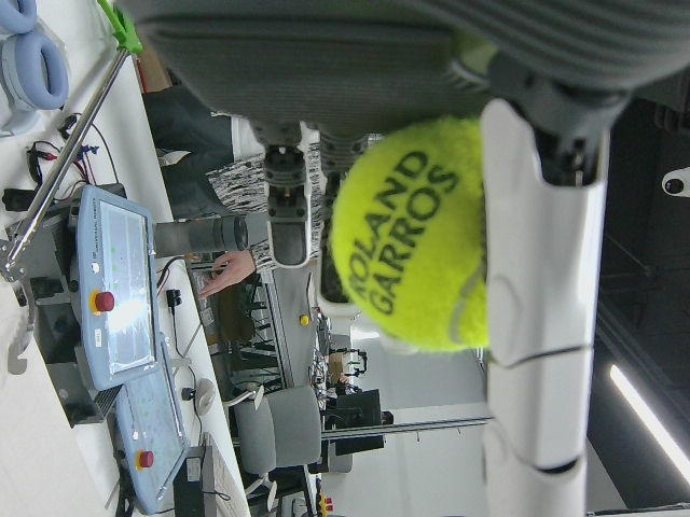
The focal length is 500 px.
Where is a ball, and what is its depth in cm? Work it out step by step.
Position in the image: (408, 239)
Edges: (405, 128), (410, 342)
Span in the image = sqrt((410 - 405)**2 + (342 - 128)**2) = 214 px
Real span ~ 4.4 cm
Depth = focal length * real span / span in the image = 500 * 4.4 / 214 = 10.3 cm
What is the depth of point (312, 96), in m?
0.089
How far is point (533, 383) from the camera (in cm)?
7.8
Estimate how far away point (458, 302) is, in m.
0.098
